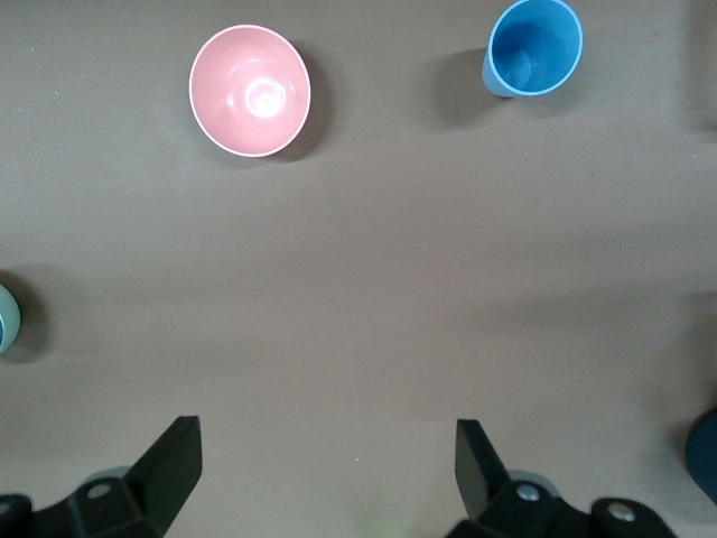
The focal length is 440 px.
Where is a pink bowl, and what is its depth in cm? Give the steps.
Location: (250, 89)
Opposite edges: (249, 25), (249, 156)
Size in the image = 156 - 25 = 131 px
True size: about 13.6 cm
Depth = focal length * true size / size in the image = 440 * 13.6 / 131 = 45.7 cm
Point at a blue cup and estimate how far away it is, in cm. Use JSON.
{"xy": [533, 50], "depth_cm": 47.0}
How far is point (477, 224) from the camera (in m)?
0.53
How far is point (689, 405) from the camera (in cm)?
56.8
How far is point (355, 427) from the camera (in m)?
0.62
